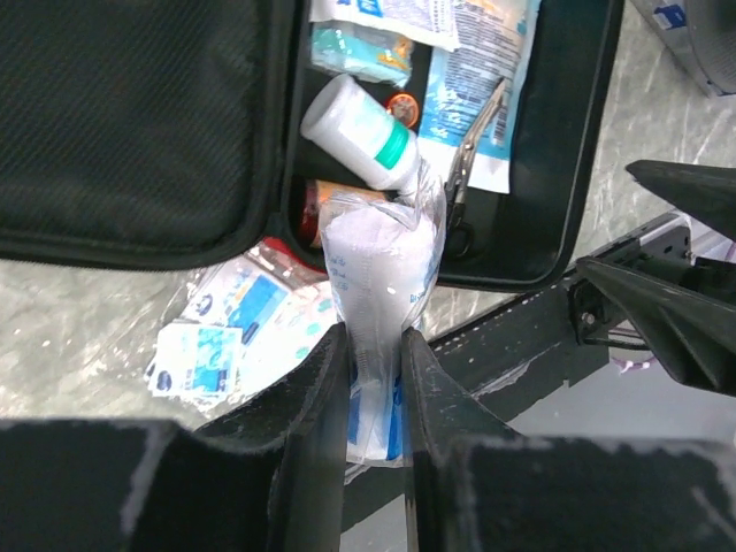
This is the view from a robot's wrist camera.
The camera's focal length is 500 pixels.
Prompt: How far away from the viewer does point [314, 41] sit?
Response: Its depth is about 317 mm.

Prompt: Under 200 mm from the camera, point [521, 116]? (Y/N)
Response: N

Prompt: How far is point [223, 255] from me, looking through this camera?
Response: That's 243 mm.

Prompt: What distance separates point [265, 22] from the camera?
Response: 229 mm or so.

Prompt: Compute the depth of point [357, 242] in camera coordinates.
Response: Approximately 126 mm.

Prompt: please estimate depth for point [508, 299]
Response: Somewhere near 466 mm.

